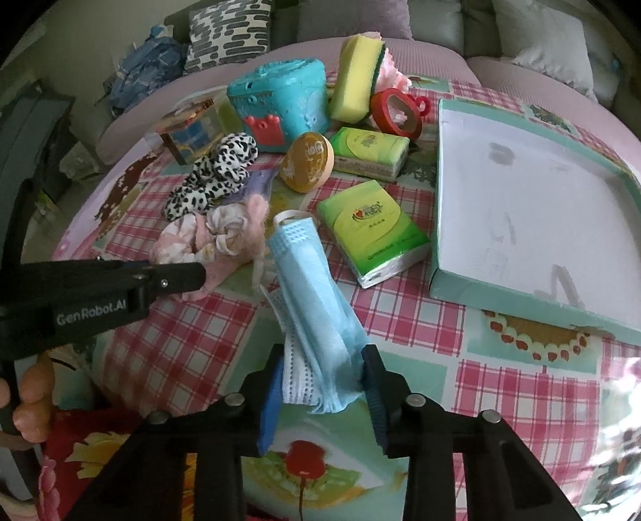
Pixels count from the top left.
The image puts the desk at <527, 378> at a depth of 99 millimeters.
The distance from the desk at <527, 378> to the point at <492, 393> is 26 millimeters.
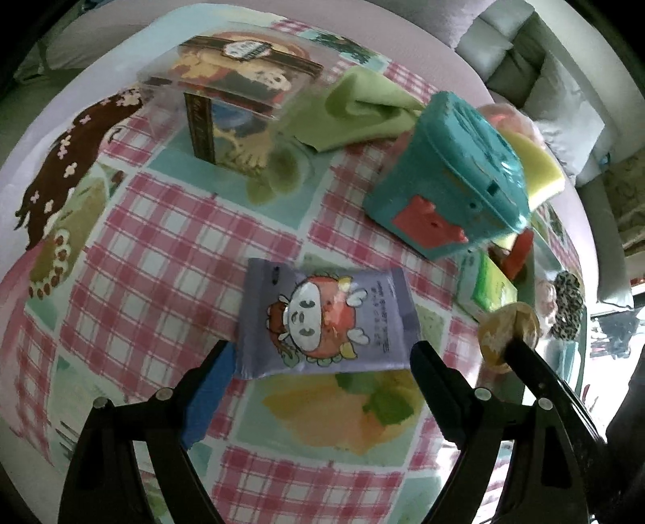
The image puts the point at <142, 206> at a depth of 115 millimeters.
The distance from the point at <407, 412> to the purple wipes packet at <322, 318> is 91 millimeters.
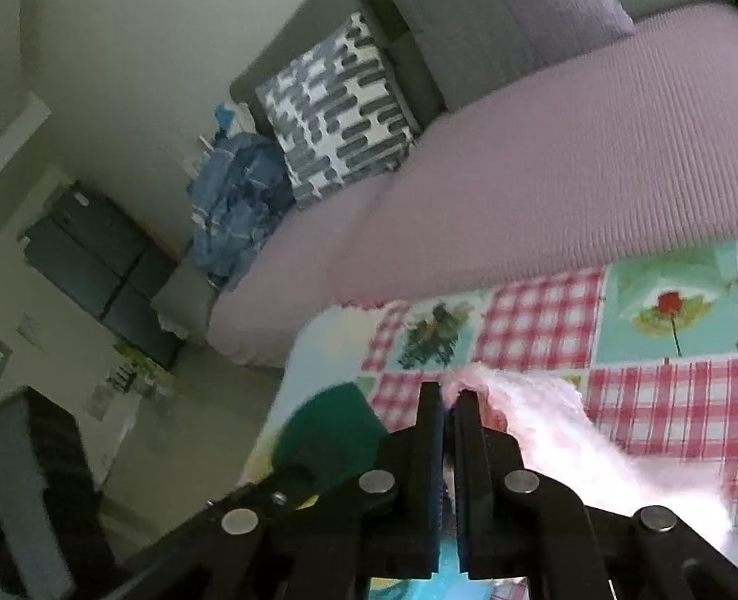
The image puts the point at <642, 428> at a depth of 235 millimeters.
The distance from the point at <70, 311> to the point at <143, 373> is 985 millimeters.
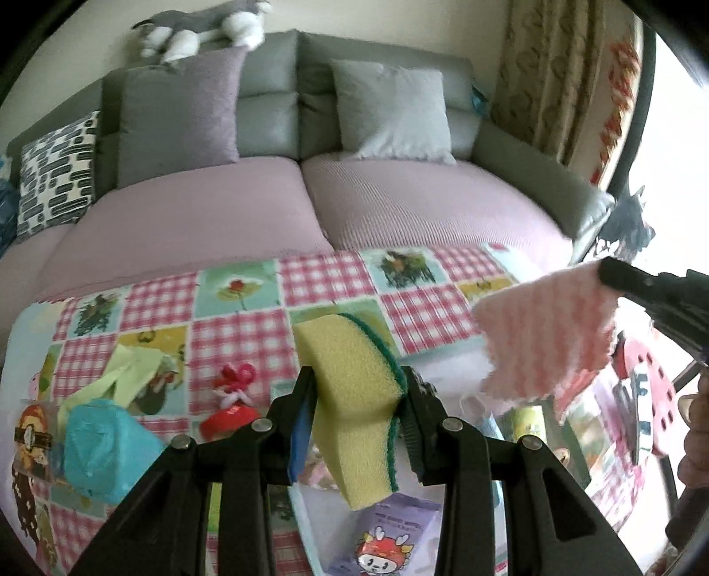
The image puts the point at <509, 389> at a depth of 154 millimeters.
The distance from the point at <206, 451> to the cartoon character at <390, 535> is 181 millimeters.
